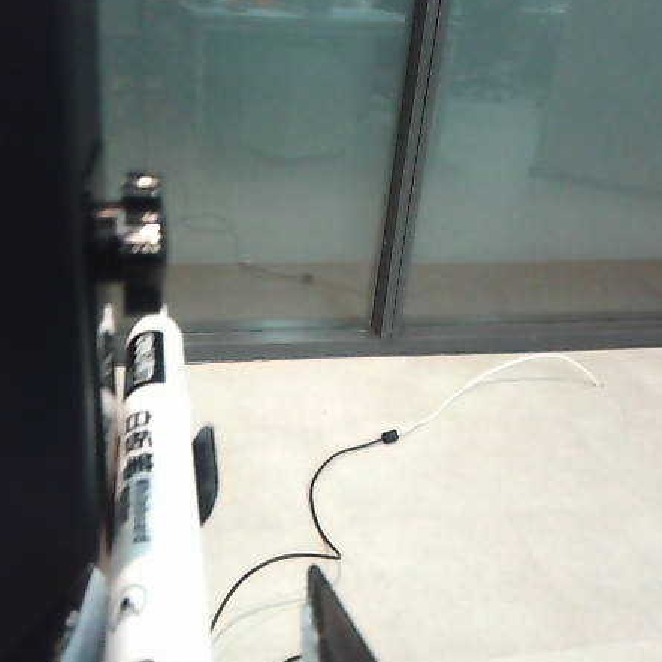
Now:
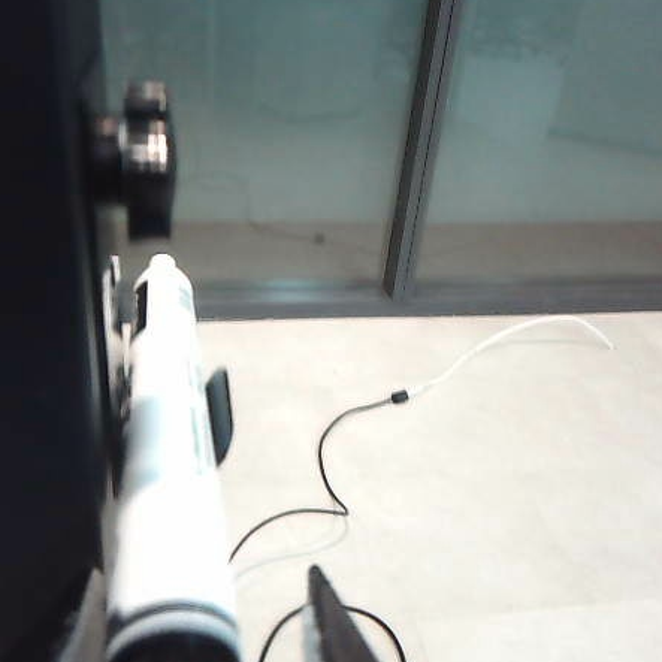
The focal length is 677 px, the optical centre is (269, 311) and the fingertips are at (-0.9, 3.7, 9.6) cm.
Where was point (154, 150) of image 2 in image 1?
[148, 235]
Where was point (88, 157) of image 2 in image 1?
[90, 242]
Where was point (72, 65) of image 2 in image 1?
[79, 166]
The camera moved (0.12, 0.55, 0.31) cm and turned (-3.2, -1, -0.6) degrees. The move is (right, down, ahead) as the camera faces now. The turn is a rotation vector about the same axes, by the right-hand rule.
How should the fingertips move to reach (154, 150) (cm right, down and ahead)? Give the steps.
Same point in image 1: (148, 235)
Lens distortion: small
With the camera's turn undone = (148, 235) rotated by (3.2, 1, 0.6) degrees = (160, 196)
Parallax in y = 196 − 150 = 46 px
Pixels from centre = 196 − 311 = -115 px
Depth = (focal length × move down − pixels from centre × move ahead) ÷ parallax = (677 × 0.55 − (-115) × 0.31) ÷ 46 = (372.35 − (-35.65)) ÷ 46 = 408 ÷ 46 = 8.9 cm
Right of the camera = (x − centre x) × depth ÷ focal length = (154 − 269) × 8.9 ÷ 677 = -1.5 cm
Down from the camera = (y − centre y) × depth ÷ focal length = (150 − 311) × 8.9 ÷ 677 = -2.1 cm
Offset = (right, down, depth) − fingertips = (-1.5, -2.1, 8.9) − (-0.9, 3.7, 9.6) = (-0.6, -5.8, -0.7) cm
Between the fingers? no
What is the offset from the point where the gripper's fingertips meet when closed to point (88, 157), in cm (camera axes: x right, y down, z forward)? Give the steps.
Same point in image 1: (90, 242)
Lens distortion: small
With the camera's turn undone = (90, 242) rotated by (3.2, 1, 0.6) degrees = (102, 202)
Parallax in y = 202 − 157 = 45 px
Pixels from centre = 202 − 311 = -109 px
Depth = (focal length × move down − pixels from centre × move ahead) ÷ parallax = (677 × 0.55 − (-109) × 0.31) ÷ 45 = (372.35 − (-33.79)) ÷ 45 = 406.14 ÷ 45 = 9.0 cm
Right of the camera = (x − centre x) × depth ÷ focal length = (88 − 269) × 9.0 ÷ 677 = -2.4 cm
Down from the camera = (y − centre y) × depth ÷ focal length = (157 − 311) × 9.0 ÷ 677 = -2.0 cm
Offset = (right, down, depth) − fingertips = (-2.4, -2.0, 9.0) − (-0.9, 3.7, 9.6) = (-1.5, -5.7, -0.6) cm
Between the fingers? no
